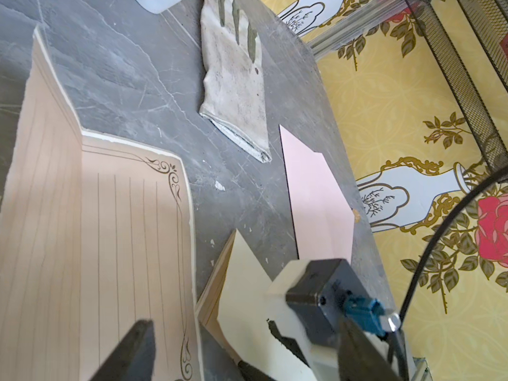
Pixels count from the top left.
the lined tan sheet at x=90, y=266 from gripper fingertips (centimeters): 14
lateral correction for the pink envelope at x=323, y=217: right
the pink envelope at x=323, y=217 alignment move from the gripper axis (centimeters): right 13 / down 23
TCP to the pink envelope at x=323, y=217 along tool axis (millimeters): 354
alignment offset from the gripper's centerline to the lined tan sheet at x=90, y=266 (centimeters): left 9 / down 6
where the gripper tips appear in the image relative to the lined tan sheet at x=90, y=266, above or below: below
